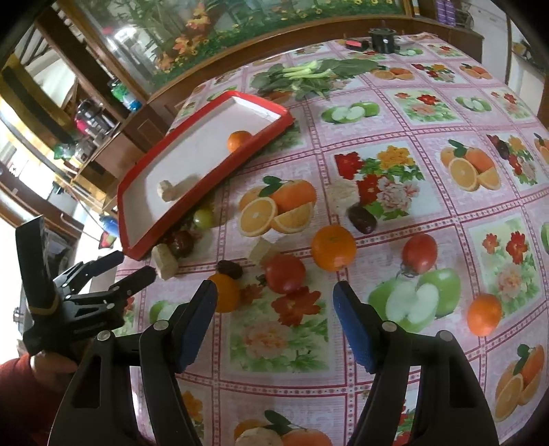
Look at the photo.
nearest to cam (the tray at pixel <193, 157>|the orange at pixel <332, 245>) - The orange
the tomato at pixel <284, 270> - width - 3.2 centimetres
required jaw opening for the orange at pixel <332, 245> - 3.5 centimetres
